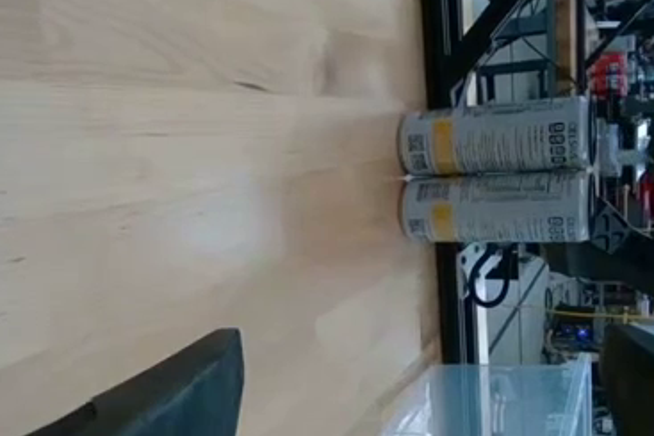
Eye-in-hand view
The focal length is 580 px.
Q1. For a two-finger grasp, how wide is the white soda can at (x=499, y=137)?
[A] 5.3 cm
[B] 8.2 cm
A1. A

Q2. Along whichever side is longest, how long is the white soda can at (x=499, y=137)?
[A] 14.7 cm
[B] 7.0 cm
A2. A

